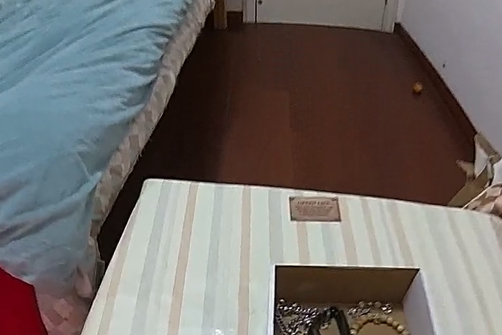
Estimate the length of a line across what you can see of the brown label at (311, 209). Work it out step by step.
True size ≈ 7.7 cm
Opposite edges: (289, 209), (339, 209)
Size in pixels = 339 − 289 = 50 px
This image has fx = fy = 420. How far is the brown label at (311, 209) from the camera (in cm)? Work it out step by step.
Depth = focal length × true size / size in pixels = 420 × 7.7 / 50 = 64.7 cm
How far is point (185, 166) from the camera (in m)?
1.414
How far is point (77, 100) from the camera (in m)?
0.606
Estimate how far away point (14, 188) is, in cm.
48.4
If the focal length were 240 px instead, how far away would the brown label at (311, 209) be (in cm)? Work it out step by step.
Depth = focal length × true size / size in pixels = 240 × 7.7 / 50 = 37.0 cm
